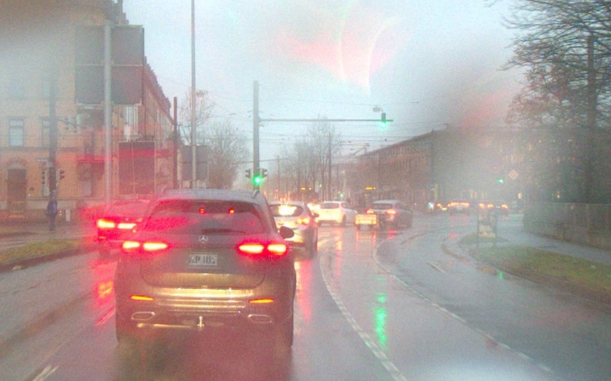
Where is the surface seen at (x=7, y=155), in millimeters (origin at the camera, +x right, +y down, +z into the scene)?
(-21613, -2428, 69833)

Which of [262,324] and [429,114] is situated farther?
[429,114]

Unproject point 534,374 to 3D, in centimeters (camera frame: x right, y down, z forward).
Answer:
(209, 161, 911)

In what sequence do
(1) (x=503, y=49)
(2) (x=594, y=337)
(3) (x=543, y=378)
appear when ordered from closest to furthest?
(3) (x=543, y=378), (2) (x=594, y=337), (1) (x=503, y=49)

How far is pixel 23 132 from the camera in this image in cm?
7031

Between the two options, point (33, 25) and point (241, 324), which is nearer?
point (241, 324)

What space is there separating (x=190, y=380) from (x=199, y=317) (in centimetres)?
57

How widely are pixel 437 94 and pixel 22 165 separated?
46.1m

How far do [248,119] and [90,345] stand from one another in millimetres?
2527

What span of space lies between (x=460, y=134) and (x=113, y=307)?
23290mm

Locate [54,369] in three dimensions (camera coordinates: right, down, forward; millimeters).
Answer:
(-2313, 1581, 8918)

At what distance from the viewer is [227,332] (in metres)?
9.15

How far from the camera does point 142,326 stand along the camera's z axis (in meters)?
9.07

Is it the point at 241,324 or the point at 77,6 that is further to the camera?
the point at 77,6

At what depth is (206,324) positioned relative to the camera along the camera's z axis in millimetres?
9116

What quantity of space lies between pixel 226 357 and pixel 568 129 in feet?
76.8

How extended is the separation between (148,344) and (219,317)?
0.71 metres

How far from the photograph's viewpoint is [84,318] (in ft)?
29.6

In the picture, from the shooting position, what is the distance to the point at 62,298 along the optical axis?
9.03 m

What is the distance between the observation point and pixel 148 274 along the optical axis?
9183mm

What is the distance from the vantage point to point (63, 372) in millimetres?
8819

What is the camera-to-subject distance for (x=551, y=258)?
81.8 feet

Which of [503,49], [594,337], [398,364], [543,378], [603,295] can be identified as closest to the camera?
[543,378]
